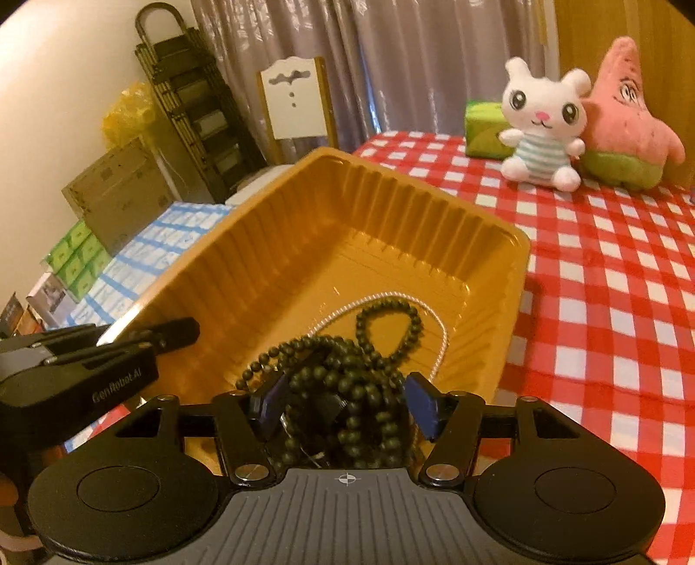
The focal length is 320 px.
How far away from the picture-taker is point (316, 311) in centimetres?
26.6

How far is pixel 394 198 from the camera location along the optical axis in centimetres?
27.3

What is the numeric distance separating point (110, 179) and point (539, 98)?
1481mm

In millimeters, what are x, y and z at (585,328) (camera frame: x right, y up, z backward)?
(206, -24, -227)

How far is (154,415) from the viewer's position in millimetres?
74

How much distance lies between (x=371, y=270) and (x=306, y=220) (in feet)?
0.255

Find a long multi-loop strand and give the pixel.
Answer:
(348, 391)

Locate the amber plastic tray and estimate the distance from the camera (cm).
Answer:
[304, 226], 29.9 cm

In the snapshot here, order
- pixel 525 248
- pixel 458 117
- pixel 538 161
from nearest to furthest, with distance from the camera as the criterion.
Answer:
pixel 525 248
pixel 538 161
pixel 458 117

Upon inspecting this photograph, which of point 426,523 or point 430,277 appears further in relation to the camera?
point 430,277

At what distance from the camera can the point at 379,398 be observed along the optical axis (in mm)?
178

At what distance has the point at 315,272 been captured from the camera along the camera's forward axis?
288 millimetres

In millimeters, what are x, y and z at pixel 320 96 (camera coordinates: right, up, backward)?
(-113, 865, -1180)

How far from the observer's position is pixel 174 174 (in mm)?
1593

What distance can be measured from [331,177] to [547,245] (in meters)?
0.241

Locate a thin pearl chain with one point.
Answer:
(445,340)

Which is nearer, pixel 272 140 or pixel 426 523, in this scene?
pixel 426 523

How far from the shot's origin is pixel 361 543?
40mm

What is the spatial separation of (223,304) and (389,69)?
1467mm

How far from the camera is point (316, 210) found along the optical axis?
11.96 inches
